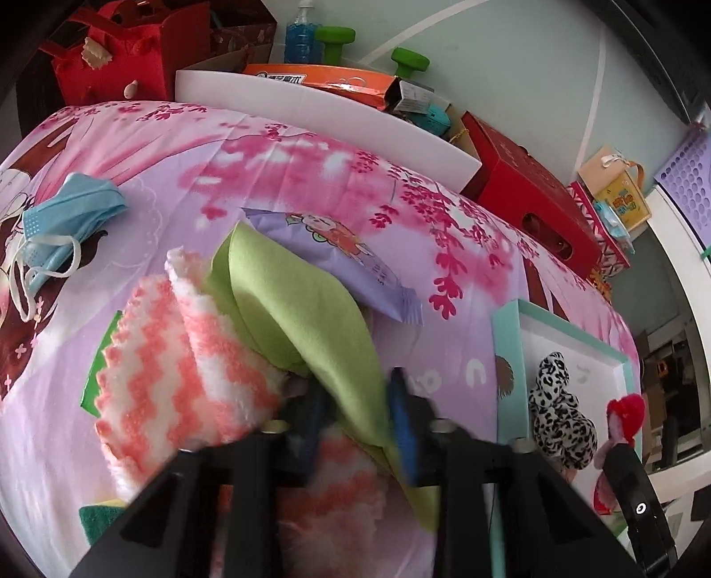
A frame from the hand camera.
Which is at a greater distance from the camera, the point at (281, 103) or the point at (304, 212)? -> the point at (281, 103)
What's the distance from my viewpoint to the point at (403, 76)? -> ~38.2 cm
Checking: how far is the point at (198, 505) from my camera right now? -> ~4.9 cm
